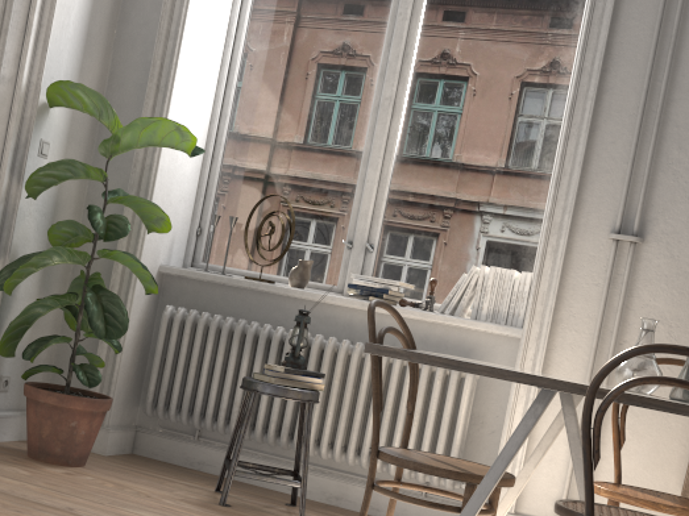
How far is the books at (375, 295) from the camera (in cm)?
537.0
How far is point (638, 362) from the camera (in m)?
3.356
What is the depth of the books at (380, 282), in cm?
536.4
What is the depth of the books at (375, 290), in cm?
536.7
